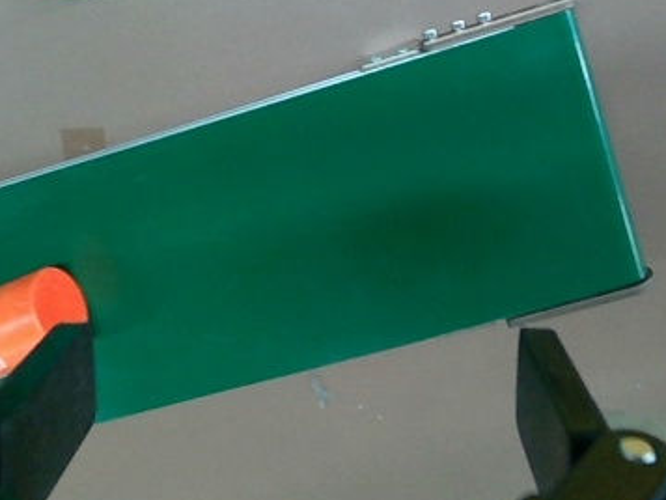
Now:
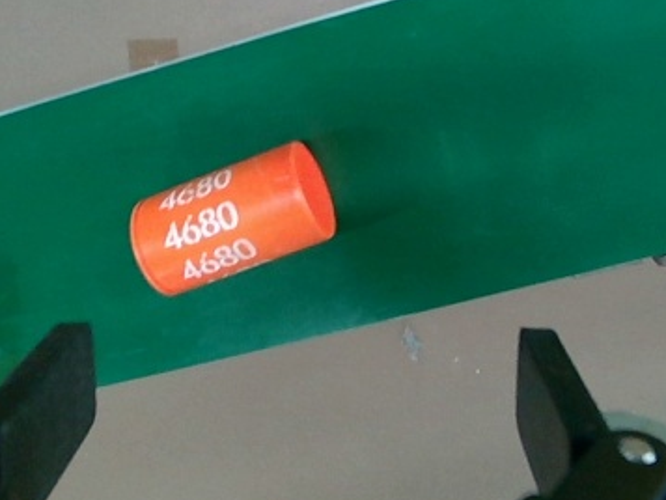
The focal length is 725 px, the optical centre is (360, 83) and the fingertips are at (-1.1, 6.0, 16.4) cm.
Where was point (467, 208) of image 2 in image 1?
[339, 279]
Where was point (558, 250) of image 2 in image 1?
[423, 315]
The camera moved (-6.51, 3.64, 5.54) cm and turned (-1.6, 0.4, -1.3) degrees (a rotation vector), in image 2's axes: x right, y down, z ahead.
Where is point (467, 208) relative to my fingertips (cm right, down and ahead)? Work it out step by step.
Same point in image 1: (339, 279)
Lens distortion: small
Without the rotation = (339, 279) rotated by (1.6, -0.4, 1.3) degrees = (330, 257)
Shift in x = 330 − 467 = -137 px
Pixels from centre = 330 − 360 = -30 px
Depth = (focal length × move right − pixels from centre × move ahead) ÷ shift = (725 × (-6.51) − (-30) × 5.54) ÷ (-137) = (-4719.75 − (-166.2)) ÷ (-137) = -4553.55 ÷ (-137) = 33.2 cm
Right of the camera = (x − centre x) × depth ÷ focal length = (467 − 360) × 33.2 ÷ 725 = 4.9 cm
Down from the camera = (y − centre y) × depth ÷ focal length = (208 − 83) × 33.2 ÷ 725 = 5.7 cm
Offset = (right, down, depth) − fingertips = (4.9, 5.7, 33.2) − (-1.1, 6.0, 16.4) = (6.0, -0.3, 16.8) cm
Would closing now pinch that exact spot? no
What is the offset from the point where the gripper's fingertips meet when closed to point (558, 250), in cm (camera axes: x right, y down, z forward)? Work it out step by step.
Same point in image 1: (423, 315)
Lens distortion: small
Without the rotation = (423, 315) rotated by (1.6, -0.4, 1.3) degrees = (412, 294)
Shift in x = 412 − 558 = -146 px
Pixels from centre = 412 − 360 = 52 px
Depth = (focal length × move right − pixels from centre × move ahead) ÷ shift = (725 × (-6.51) − 52 × 5.54) ÷ (-146) = (-4719.75 − 288.08) ÷ (-146) = -5007.83 ÷ (-146) = 34.3 cm
Right of the camera = (x − centre x) × depth ÷ focal length = (558 − 360) × 34.3 ÷ 725 = 9.4 cm
Down from the camera = (y − centre y) × depth ÷ focal length = (250 − 83) × 34.3 ÷ 725 = 7.9 cm
Offset = (right, down, depth) − fingertips = (9.4, 7.9, 34.3) − (-1.1, 6.0, 16.4) = (10.5, 1.9, 17.9) cm
Would closing now pinch that exact spot? no
